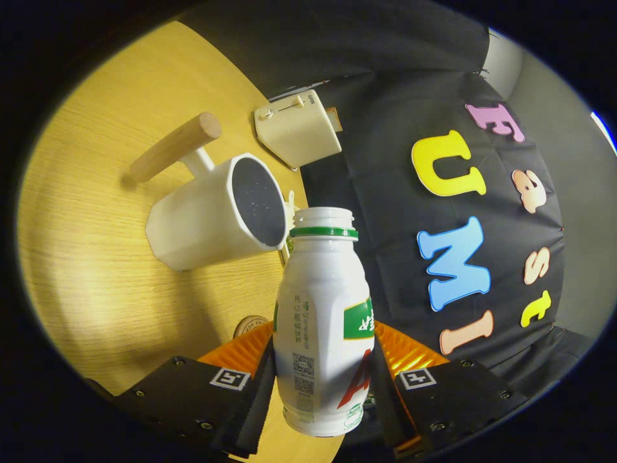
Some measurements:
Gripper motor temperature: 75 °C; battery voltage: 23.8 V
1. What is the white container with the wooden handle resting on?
A light wooden table
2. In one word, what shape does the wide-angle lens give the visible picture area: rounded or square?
Rounded
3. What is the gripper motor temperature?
The gripper motor temperature is 75 °C.
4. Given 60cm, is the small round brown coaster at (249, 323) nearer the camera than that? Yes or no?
Yes.
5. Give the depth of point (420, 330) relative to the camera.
63.8cm.
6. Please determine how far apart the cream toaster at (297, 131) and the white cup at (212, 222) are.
38.0cm.
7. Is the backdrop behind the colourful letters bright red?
No, it is black.
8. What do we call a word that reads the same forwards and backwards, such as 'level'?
A word that reads the same in both directions is called a palindrome.
